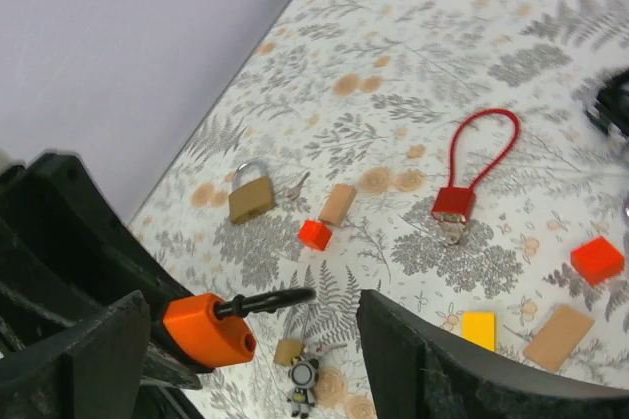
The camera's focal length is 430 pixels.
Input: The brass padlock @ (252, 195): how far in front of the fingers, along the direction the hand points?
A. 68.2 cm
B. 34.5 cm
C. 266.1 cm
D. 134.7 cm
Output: B
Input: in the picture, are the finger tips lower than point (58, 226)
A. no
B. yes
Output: B
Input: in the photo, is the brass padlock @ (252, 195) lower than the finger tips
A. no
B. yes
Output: A
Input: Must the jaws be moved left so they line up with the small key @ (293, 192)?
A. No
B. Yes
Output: A
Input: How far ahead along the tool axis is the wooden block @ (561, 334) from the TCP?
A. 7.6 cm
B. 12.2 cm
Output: A
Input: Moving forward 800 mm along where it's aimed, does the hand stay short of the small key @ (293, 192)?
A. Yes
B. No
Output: B
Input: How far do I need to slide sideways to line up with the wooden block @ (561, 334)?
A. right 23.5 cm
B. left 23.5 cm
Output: A
